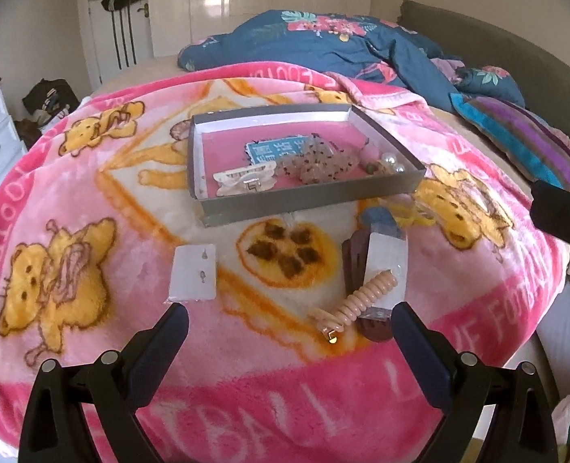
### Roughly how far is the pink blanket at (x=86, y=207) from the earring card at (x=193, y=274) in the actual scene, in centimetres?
approx. 21.8 cm

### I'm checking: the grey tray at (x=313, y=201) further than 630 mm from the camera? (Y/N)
N

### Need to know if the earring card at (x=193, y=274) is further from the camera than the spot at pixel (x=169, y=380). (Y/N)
Y

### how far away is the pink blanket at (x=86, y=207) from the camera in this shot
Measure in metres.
approx. 0.264 m

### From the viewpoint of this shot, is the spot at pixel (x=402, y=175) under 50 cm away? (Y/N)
Y

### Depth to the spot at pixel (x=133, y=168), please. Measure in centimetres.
approx. 32.0 cm

